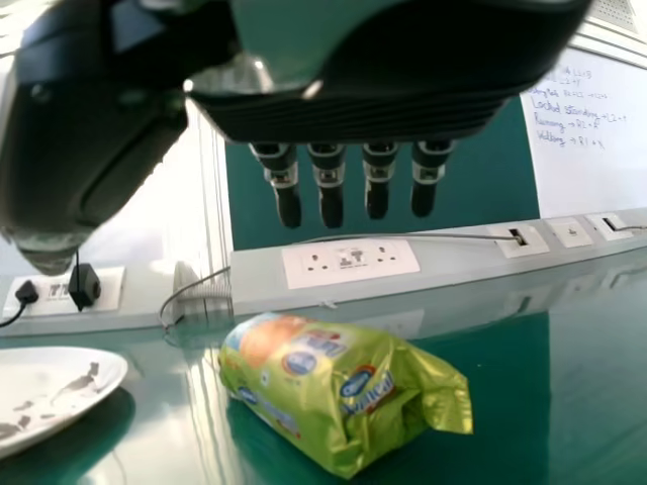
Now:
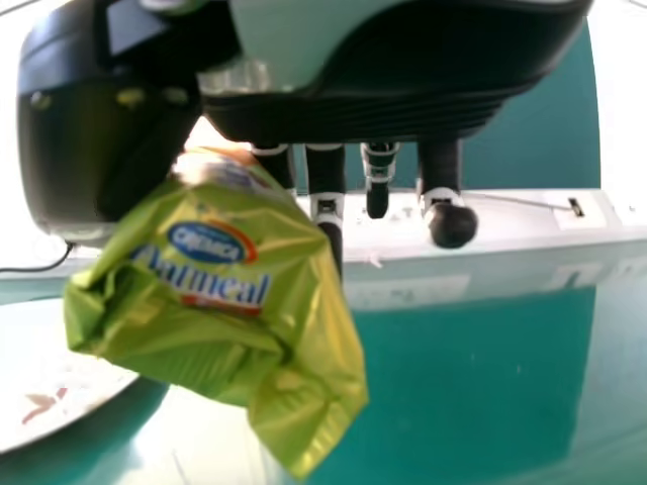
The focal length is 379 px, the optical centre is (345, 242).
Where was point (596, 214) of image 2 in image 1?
[539, 241]
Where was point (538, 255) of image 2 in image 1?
[487, 284]
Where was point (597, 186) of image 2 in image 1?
[537, 217]
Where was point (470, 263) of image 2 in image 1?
[421, 298]
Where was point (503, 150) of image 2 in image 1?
[444, 190]
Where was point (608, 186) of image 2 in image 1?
[547, 215]
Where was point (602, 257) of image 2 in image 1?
[549, 279]
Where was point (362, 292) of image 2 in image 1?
hidden
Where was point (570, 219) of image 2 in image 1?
[515, 248]
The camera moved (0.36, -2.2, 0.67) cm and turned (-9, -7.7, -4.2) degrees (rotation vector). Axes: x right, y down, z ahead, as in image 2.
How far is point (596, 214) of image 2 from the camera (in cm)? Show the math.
Match in image 1: (539, 241)
Lens distortion: too large to triangulate
Estimated depth ~ 62.0 cm
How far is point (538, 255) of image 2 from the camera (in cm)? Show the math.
Match in image 1: (487, 284)
Lens distortion: too large to triangulate
Estimated depth ~ 53.8 cm
